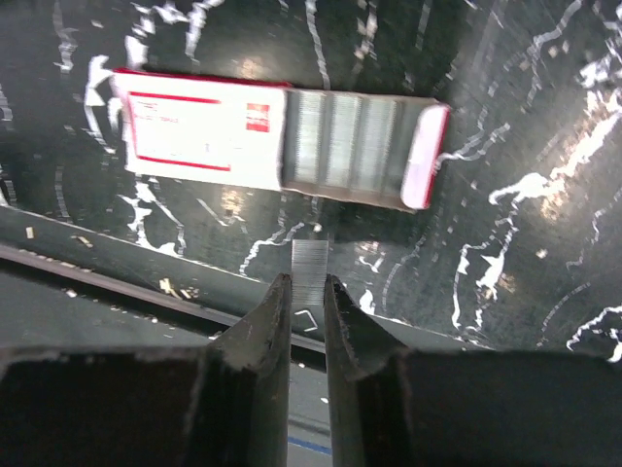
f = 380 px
Depth comparison between the staples @ 311,255 and point 73,156: which is farther? Return JSON.
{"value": "point 73,156"}
Is the camera closer to point 131,182 than to point 598,30? Return JSON.
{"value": false}
What depth does the camera see point 569,341 at? I need it in inches. Return JSON.
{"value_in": 6.7}
Which is the more distant of point 301,247 and point 434,236? Return JSON.
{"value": "point 434,236"}
Please report the distance between the lens and point 263,115. I need it in inches. Return JSON.
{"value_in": 5.5}
